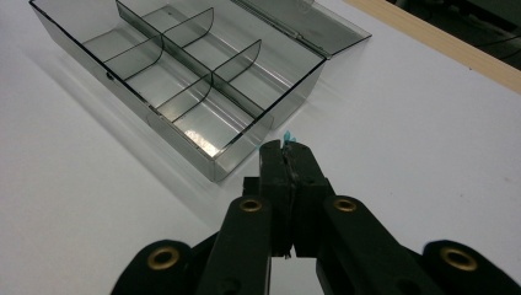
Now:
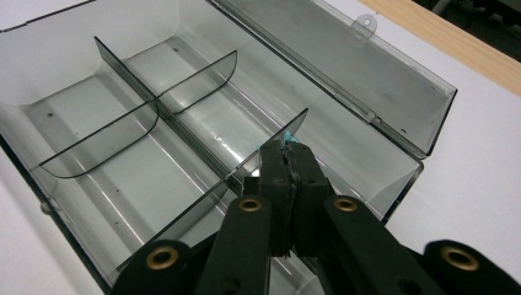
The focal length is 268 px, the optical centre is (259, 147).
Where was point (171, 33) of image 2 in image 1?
[166, 2]
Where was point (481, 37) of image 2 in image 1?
[441, 27]
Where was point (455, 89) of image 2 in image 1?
[370, 34]
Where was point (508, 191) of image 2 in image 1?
[401, 95]
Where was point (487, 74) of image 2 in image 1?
[404, 32]
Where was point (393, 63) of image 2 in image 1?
[329, 20]
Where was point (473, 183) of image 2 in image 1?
[379, 91]
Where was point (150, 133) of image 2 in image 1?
[156, 63]
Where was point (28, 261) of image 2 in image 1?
[88, 129]
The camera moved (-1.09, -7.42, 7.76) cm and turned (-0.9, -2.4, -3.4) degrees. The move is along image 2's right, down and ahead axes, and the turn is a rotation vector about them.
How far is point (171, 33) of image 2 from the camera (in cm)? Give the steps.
Same point in image 1: (166, 2)
Lens distortion: small
Without the rotation = (166, 2) rotated by (0.9, 2.4, 3.4) degrees = (186, -6)
Parallax in y = -6 - 33 = -39 px
Pixels from centre = -6 - 147 = -153 px
Depth = (focal length * move down - pixels from centre * move ahead) / parallax = (268 * (-7.42) - (-153) * 7.76) / (-39) = (-1988.56 - (-1187.28)) / (-39) = -801.28 / (-39) = 20.5 cm
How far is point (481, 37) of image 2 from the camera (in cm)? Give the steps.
Same point in image 1: (441, 27)
Lens distortion: small
Without the rotation = (441, 27) rotated by (0.9, 2.4, 3.4) degrees = (467, 30)
Parallax in x = 467 - 481 = -14 px
Pixels from centre = 467 - 259 = 208 px
Depth = (focal length * move right - pixels from centre * move ahead) / parallax = (268 * (-1.09) - 208 * 7.76) / (-14) = (-292.12 - 1614.08) / (-14) = -1906.2 / (-14) = 136.2 cm
